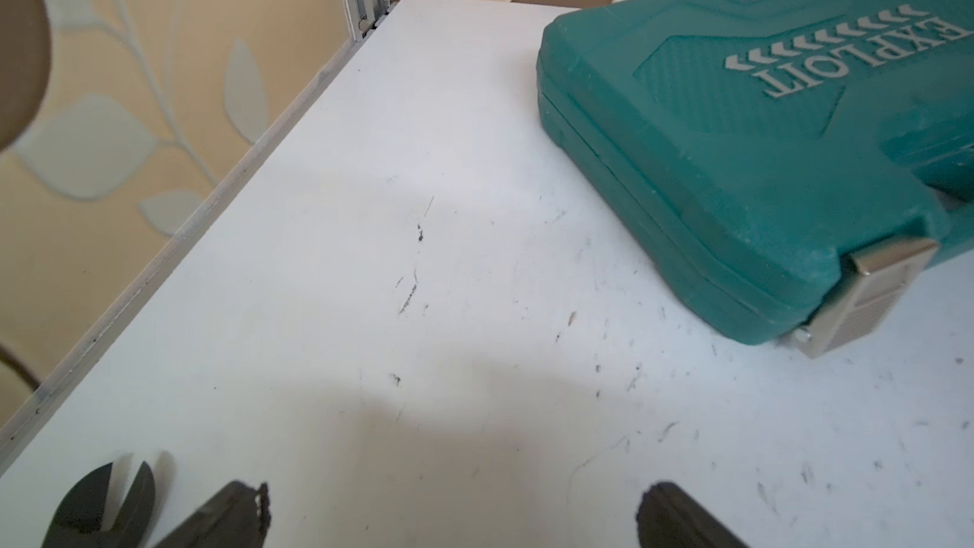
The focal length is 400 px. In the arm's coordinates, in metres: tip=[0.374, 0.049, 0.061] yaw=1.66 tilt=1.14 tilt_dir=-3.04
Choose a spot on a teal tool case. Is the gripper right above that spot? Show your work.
Teal tool case: pixel (778, 124)
Going straight down, the gripper lands at: (457, 534)
Error right in the image ≈ 0.136 m
Error up in the image ≈ 0.128 m
Image right, in the arm's axes = (cos(yaw), sin(yaw)) = (cos(1.66), sin(1.66)) = (-0.089, 0.996)
Image up, in the arm's axes = (-sin(yaw), cos(yaw)) = (-0.996, -0.089)
Move = error right × image right + error up × image up = 0.136 × (-0.089, 0.996) + 0.128 × (-0.996, -0.089) = (-0.140, 0.124) m
New position = tip + move = (0.374, 0.049) + (-0.140, 0.124) = (0.234, 0.173) m
Distance to move = √((-0.140)² + 0.124²) = 0.187 m
Lined up (within 0.02 m)? 0.187 ≥ 0.02, so no
